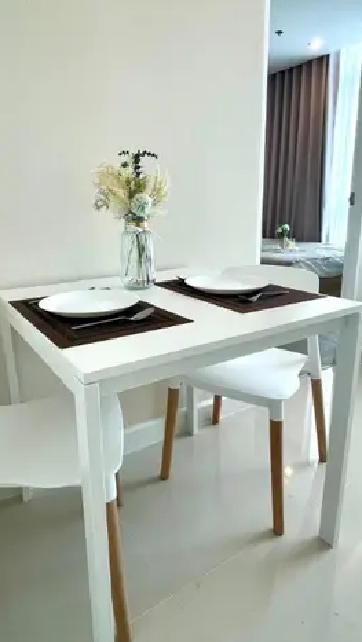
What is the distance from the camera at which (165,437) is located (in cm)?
167

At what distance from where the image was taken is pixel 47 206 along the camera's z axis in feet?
4.84

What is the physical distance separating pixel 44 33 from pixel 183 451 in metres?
1.59

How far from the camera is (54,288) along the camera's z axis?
4.84 ft

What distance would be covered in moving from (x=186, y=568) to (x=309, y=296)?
864 mm

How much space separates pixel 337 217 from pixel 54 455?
15.9 feet

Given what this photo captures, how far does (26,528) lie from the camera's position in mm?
1469

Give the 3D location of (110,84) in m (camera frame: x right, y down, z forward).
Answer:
(-0.24, -0.81, 1.52)

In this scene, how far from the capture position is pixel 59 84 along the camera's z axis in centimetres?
141

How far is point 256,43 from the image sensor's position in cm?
185

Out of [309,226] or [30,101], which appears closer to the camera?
[30,101]

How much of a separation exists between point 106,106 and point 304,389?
1.69 metres

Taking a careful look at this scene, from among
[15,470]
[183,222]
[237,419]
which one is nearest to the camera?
[15,470]

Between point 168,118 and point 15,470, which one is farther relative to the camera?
point 168,118

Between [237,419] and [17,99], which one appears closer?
[17,99]

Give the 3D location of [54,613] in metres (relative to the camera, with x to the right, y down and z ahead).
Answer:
(-0.33, 0.75, 1.18)

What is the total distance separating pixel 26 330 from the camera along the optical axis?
109cm

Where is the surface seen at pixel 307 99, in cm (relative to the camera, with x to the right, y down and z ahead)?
(144, -254, 516)

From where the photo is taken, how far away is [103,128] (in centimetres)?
153

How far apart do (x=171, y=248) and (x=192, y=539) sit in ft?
3.44

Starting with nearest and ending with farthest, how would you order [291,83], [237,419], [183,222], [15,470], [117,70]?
[15,470] → [117,70] → [183,222] → [237,419] → [291,83]

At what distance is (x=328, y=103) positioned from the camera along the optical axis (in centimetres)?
493

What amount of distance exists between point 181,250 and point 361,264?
1398 mm
